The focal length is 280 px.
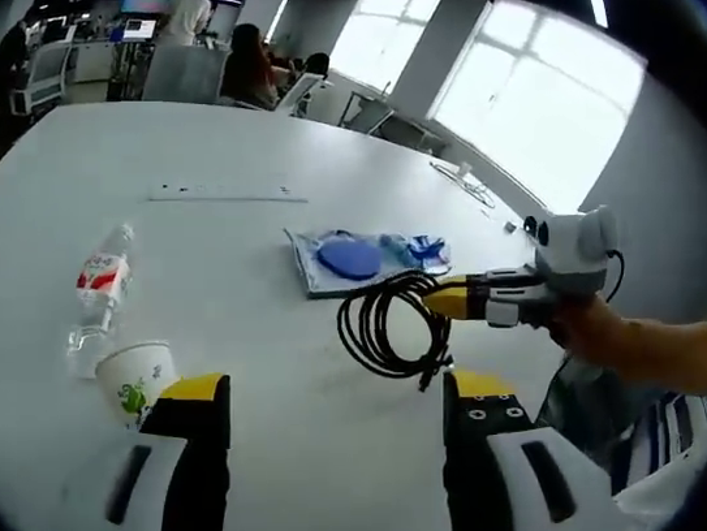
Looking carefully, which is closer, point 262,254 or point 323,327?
point 323,327

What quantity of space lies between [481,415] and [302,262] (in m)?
0.309

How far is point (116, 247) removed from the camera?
205 millimetres

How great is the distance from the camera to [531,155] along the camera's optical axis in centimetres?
186.0

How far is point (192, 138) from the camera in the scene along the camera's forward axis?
0.523m

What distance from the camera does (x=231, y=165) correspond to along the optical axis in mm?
501

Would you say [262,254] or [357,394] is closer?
[357,394]

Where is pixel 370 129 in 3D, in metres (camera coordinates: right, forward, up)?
(0.093, 1.259, 0.681)

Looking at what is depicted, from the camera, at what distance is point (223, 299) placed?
0.288 metres

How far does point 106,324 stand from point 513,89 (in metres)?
2.900

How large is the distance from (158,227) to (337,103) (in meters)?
3.925

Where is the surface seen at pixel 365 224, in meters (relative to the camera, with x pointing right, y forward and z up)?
(0.024, 0.555, 0.083)

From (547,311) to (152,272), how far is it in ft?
1.371

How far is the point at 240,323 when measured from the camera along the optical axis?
278mm

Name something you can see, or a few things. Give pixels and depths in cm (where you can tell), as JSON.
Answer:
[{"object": "flat blue-and-white packet", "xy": [343, 260], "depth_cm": 41.6}, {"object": "clear water bottle", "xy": [95, 297]}, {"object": "round white table", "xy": [238, 126], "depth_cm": 68.3}, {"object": "paper cup", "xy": [134, 381], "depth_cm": 13.3}, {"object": "cable", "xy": [392, 326]}]

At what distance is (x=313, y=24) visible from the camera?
3.780m

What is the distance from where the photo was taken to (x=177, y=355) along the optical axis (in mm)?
216

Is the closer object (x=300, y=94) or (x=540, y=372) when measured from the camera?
(x=540, y=372)
